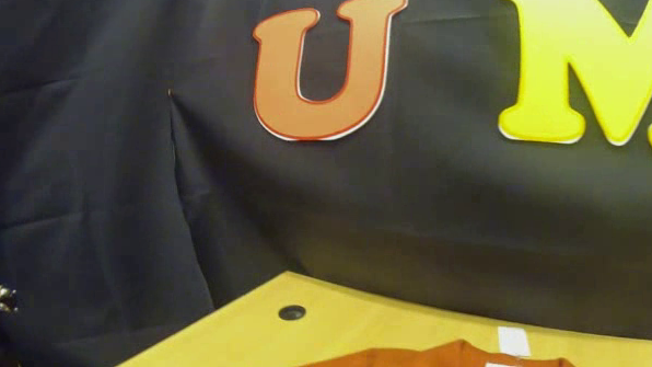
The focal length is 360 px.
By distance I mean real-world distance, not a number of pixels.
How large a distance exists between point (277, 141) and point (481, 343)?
1.786 feet

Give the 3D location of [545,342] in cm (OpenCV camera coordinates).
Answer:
(35.2, 29.0, 43.5)

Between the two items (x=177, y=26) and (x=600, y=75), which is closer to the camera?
(x=600, y=75)

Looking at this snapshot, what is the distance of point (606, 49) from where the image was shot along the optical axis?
1.071 ft

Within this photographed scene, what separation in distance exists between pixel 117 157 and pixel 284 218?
436mm

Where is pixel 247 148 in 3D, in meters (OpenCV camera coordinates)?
(-0.159, -0.083, 0.698)

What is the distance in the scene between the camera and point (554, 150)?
396 mm

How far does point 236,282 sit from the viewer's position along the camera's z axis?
2.722ft

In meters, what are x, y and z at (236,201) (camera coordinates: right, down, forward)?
(-0.200, 0.038, 0.768)

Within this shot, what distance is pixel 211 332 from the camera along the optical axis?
58.6cm

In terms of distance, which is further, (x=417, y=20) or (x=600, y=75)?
(x=417, y=20)

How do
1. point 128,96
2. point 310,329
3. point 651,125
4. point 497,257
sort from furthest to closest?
point 128,96, point 310,329, point 497,257, point 651,125

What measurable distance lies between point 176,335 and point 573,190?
0.732 m

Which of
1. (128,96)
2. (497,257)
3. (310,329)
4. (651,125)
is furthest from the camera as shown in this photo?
(128,96)

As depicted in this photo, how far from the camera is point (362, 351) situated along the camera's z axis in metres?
0.489

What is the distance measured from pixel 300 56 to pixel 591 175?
20.64 inches

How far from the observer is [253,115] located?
2.240ft

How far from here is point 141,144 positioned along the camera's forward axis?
74.4 centimetres

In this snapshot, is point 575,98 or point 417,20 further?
point 417,20

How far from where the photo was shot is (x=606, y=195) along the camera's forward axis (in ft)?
1.168

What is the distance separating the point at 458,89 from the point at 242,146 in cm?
43.4

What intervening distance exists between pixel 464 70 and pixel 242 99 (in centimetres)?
43.6

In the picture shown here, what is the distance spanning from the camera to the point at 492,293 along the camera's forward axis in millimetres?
507
